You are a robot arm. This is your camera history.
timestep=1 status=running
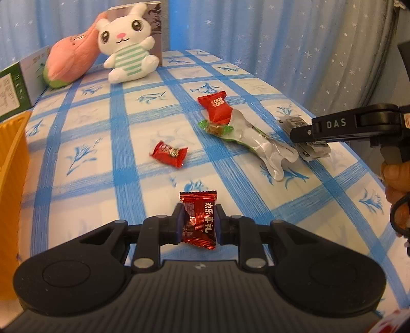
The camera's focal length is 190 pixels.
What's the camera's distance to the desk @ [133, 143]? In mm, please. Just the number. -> 247
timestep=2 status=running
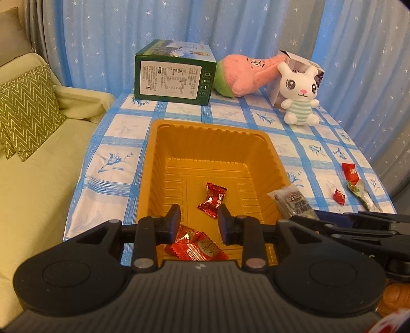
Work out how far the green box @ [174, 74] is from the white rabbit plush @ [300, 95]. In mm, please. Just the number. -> 350
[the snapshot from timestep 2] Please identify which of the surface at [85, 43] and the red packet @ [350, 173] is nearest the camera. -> red packet @ [350, 173]
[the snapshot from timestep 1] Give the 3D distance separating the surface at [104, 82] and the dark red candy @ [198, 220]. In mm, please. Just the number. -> 413
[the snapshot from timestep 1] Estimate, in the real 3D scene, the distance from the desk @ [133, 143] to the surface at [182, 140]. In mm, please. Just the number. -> 67
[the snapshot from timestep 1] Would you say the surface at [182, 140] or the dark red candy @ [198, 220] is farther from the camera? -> surface at [182, 140]
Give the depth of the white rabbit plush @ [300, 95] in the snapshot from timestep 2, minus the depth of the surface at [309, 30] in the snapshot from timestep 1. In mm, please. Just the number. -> -140
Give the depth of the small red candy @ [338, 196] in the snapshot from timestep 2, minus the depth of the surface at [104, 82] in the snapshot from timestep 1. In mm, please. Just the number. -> -58
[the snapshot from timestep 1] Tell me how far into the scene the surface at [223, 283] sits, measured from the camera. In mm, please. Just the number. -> 51
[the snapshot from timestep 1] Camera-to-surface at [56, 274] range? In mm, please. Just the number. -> 43
